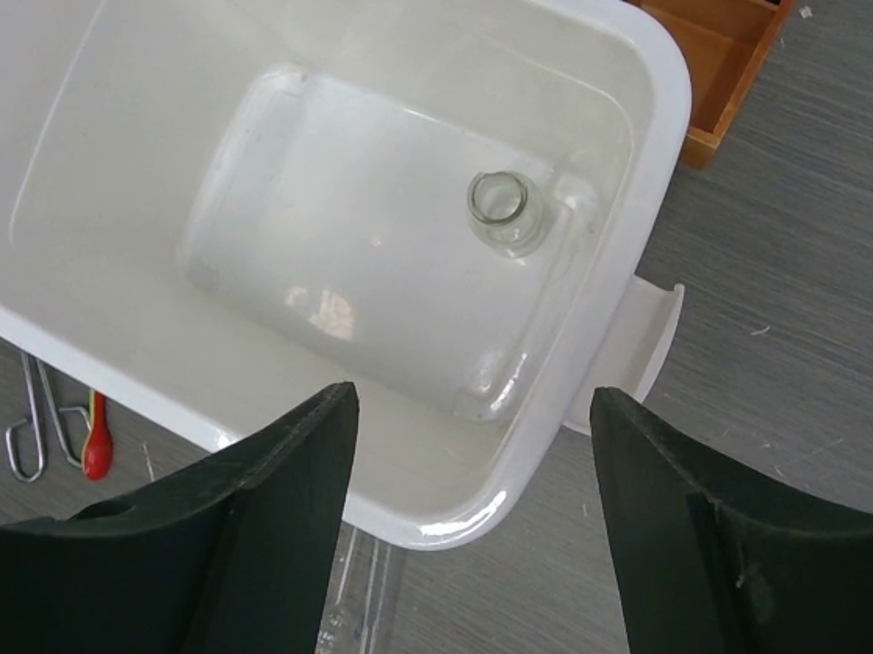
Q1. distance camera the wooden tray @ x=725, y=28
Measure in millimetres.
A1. About 394 mm

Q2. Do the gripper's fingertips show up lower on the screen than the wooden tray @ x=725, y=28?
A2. Yes

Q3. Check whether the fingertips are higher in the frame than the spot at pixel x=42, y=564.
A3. Yes

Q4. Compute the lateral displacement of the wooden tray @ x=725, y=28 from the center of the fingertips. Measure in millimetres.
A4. 160 mm right

